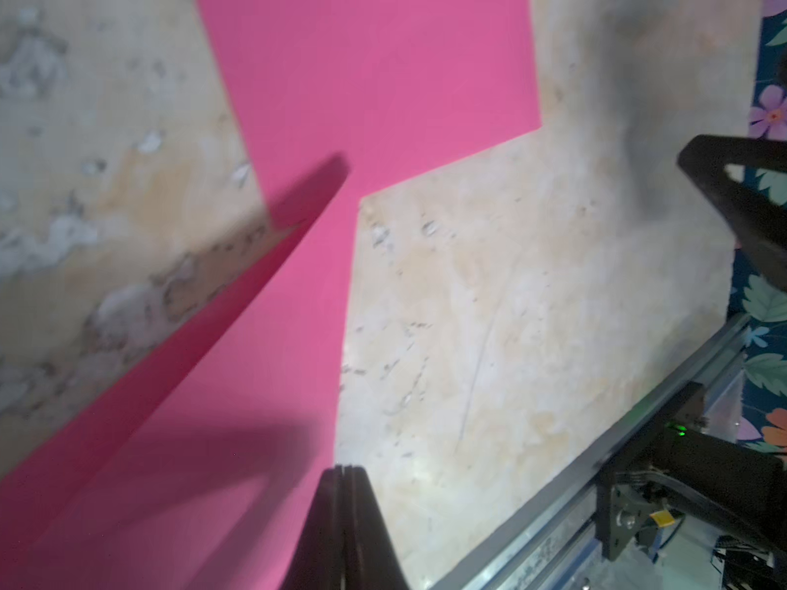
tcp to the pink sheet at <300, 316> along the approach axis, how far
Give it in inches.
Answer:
1.1 inches.
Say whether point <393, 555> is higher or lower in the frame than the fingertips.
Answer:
Lower.
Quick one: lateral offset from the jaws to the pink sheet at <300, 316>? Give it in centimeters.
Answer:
Left 1.5 centimeters.
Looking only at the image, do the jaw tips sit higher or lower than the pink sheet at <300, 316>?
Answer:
Lower.
